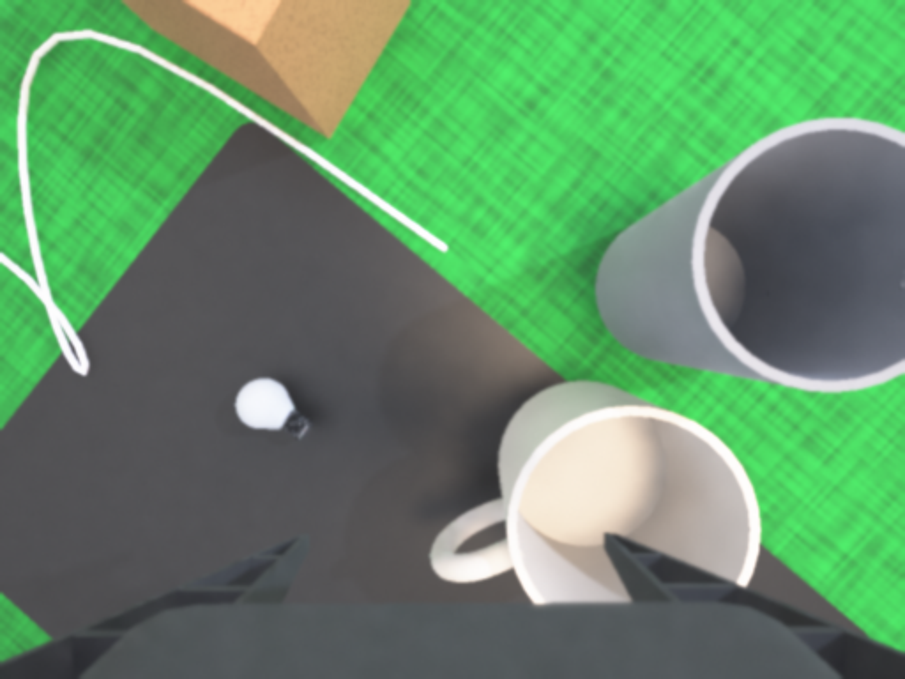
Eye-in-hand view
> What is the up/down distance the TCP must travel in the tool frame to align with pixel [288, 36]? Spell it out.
Up by seventeen centimetres.
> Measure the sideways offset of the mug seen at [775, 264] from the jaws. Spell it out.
Right by fourteen centimetres.
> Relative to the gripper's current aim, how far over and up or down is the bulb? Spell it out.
Left by nine centimetres, up by two centimetres.
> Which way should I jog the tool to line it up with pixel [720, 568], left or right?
Right.
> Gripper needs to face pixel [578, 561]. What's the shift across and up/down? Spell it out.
Right by six centimetres, down by six centimetres.
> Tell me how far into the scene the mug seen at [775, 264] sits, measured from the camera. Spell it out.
Twenty-one centimetres.
